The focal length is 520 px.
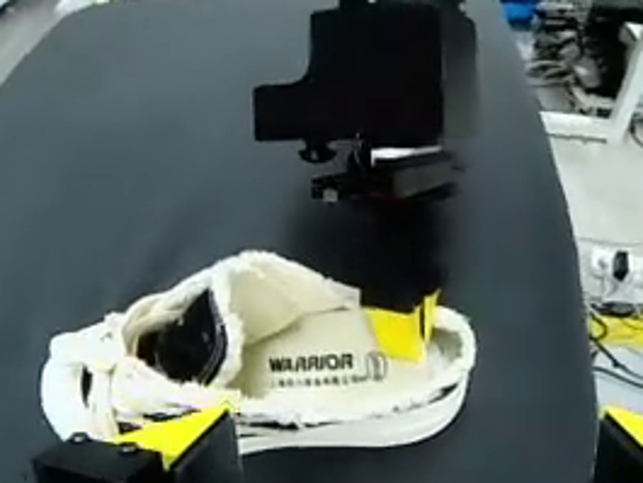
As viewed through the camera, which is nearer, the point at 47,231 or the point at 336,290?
the point at 336,290

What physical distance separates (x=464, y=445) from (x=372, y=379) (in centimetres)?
6.9

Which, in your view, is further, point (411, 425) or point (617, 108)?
point (617, 108)

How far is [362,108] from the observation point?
221 millimetres

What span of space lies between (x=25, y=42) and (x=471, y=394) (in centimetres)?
292.9

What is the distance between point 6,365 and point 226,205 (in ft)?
0.729

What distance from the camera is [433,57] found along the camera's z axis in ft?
0.679

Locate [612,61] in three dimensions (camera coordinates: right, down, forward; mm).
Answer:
(1032, -666, 1564)

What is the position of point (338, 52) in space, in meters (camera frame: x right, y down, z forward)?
(0.006, -0.085, 0.220)

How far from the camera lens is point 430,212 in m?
0.384

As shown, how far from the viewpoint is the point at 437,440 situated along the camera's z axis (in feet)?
0.913

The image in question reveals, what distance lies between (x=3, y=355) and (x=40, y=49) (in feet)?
1.672

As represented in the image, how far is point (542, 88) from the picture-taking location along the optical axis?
5.479 ft

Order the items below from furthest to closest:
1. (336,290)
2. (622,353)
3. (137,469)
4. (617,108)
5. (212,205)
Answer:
(617,108) → (622,353) → (212,205) → (336,290) → (137,469)

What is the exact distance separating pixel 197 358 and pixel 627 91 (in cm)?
159.5

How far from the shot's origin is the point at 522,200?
38.3 centimetres

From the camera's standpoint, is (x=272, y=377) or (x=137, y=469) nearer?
(x=137, y=469)

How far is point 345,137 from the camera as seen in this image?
228 millimetres

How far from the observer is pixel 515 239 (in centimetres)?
36.0

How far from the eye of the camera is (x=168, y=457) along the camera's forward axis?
92mm

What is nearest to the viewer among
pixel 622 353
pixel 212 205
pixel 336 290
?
pixel 336 290

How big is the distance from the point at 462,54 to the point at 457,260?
168 millimetres

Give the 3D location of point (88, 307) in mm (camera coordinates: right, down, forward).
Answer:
(-178, 48, 359)
